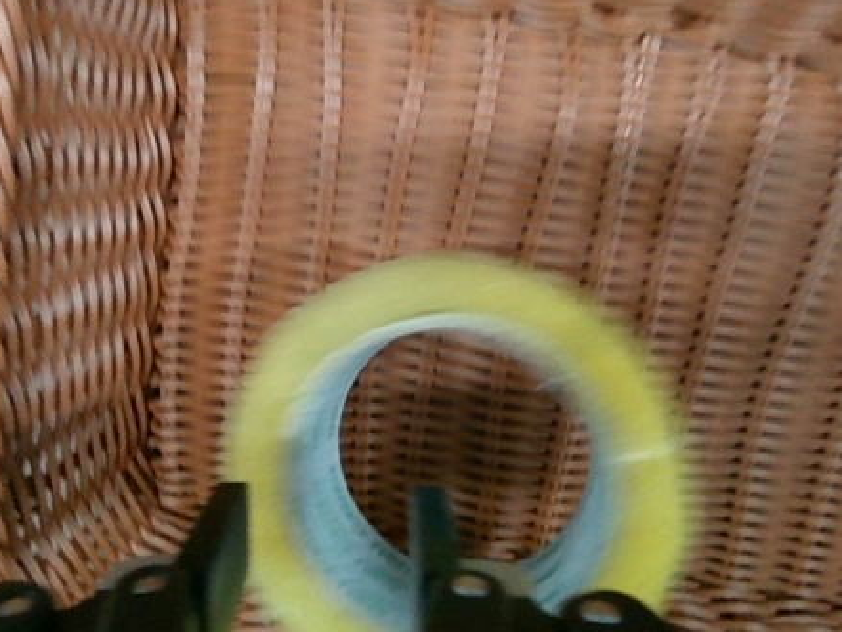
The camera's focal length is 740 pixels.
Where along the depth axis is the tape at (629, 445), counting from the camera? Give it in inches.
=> 7 inches
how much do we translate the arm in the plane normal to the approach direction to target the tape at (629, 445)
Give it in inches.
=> right by 3 inches, up by 1 inch
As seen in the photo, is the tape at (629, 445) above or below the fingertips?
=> above
